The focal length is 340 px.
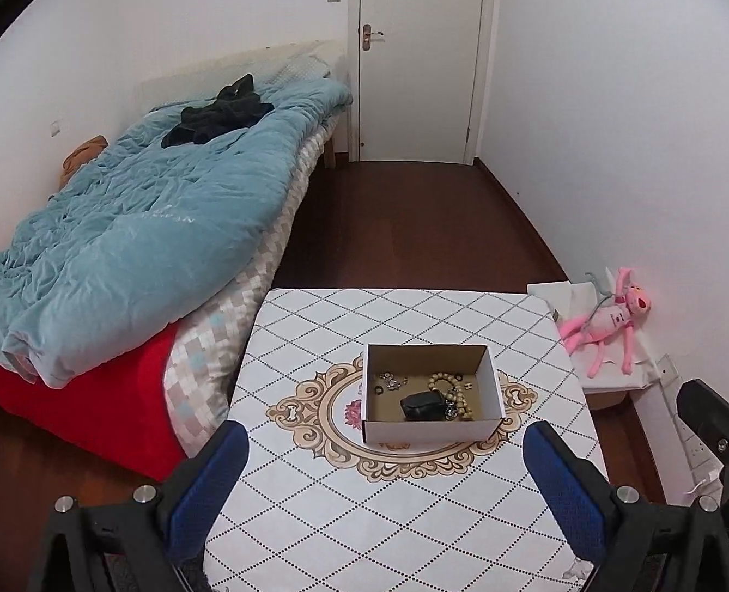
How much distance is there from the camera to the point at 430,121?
6.947 feet

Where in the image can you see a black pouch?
[423,405]

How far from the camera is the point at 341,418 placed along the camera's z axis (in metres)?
0.447

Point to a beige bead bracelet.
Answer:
(449,381)

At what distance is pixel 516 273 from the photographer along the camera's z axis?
140.0 cm

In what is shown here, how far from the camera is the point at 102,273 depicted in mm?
424

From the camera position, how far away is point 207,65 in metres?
1.672

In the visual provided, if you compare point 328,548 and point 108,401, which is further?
point 108,401

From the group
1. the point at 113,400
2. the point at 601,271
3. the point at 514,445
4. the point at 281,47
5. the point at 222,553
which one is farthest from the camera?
the point at 281,47

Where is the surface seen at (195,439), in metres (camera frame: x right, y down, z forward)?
(-0.273, 0.220, 0.448)

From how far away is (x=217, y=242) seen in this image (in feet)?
1.872

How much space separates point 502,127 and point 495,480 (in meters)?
2.060

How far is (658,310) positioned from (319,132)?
1544mm

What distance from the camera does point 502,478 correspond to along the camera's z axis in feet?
1.208

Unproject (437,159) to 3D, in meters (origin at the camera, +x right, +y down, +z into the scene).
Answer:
(0.536, -1.036, 2.333)

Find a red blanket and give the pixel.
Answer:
(81, 392)

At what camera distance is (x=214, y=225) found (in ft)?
1.917

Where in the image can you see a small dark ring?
(378, 389)

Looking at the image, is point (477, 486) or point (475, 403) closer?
point (477, 486)

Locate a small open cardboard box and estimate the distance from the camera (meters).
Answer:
(491, 378), 0.420 meters

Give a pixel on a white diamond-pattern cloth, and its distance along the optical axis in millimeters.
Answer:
(381,526), 332 millimeters

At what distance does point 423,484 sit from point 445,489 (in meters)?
0.030

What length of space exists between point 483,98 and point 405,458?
7.808 ft
